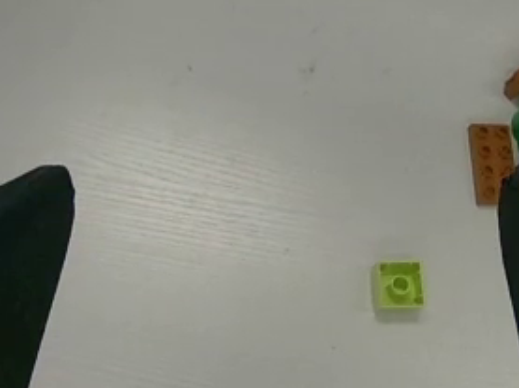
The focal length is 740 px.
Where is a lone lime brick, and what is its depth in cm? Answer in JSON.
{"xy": [401, 283], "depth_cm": 50.8}
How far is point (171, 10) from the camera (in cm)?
58.5
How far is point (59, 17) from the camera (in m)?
0.570
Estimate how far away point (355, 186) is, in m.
0.546
